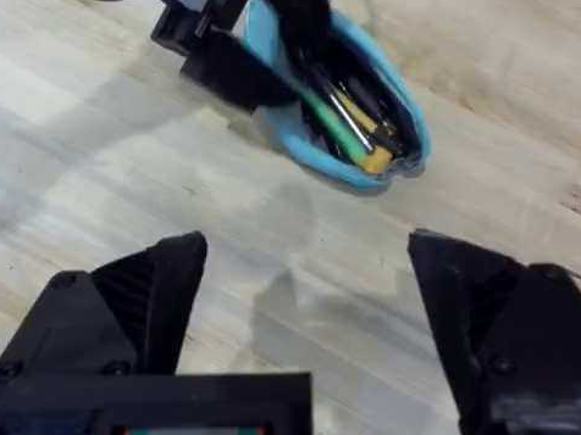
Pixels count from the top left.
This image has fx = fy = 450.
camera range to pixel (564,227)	43.6 cm
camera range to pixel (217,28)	30.2 cm
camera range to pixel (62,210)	45.6 cm
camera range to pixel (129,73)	47.3 cm
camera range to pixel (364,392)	42.4 cm
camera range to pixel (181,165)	45.8 cm
